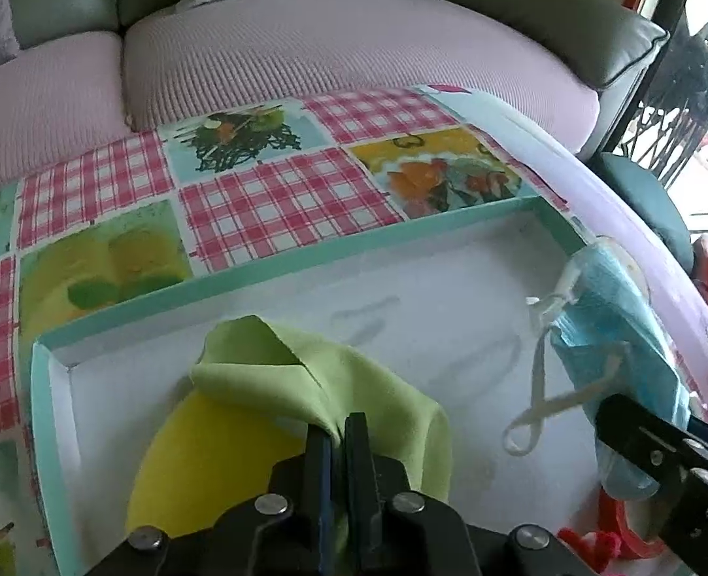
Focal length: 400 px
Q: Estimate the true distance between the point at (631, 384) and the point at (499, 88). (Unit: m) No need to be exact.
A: 0.50
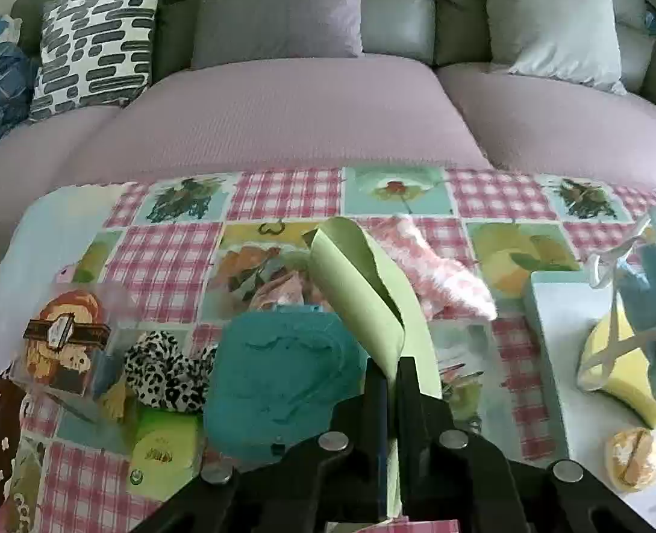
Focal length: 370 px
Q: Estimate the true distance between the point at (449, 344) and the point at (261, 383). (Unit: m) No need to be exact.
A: 0.16
